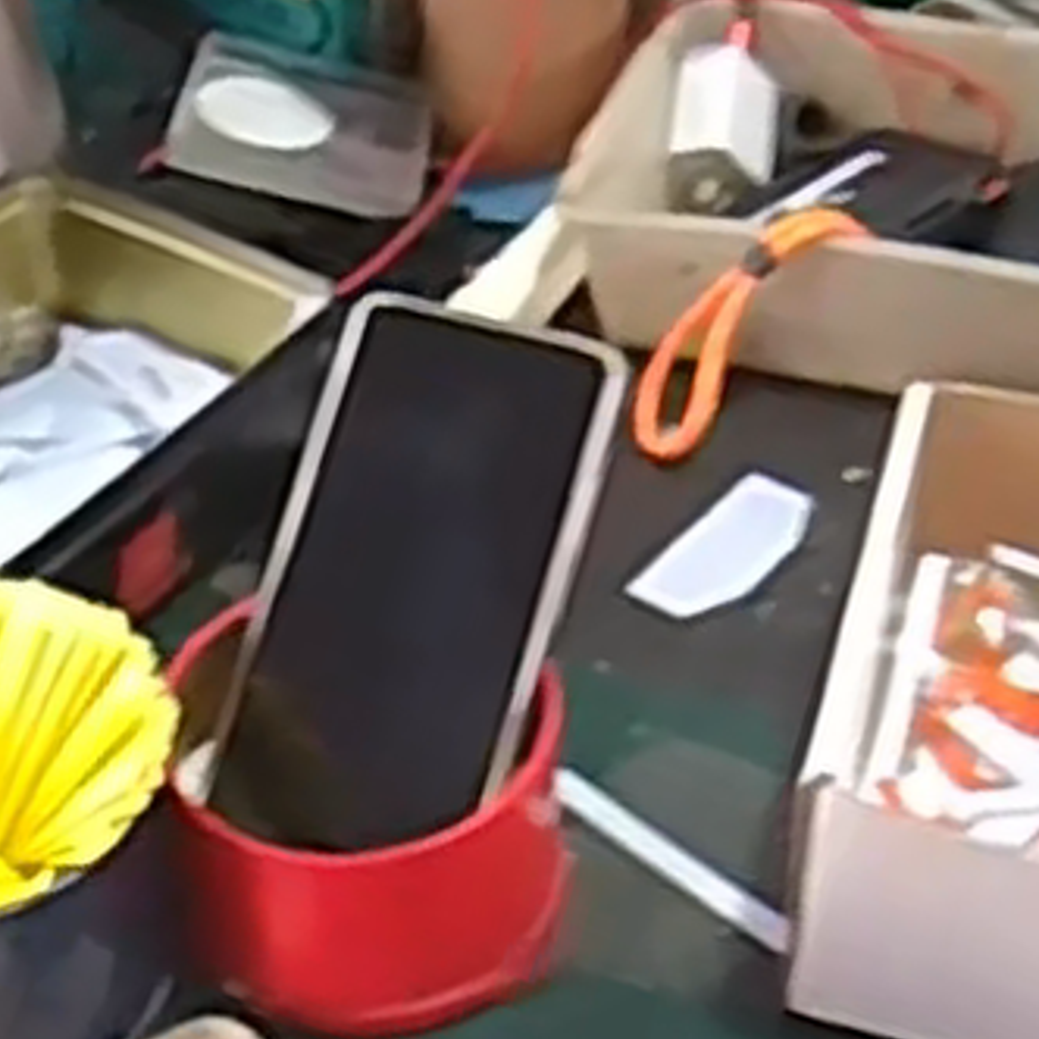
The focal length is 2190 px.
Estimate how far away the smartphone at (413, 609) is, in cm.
57.4
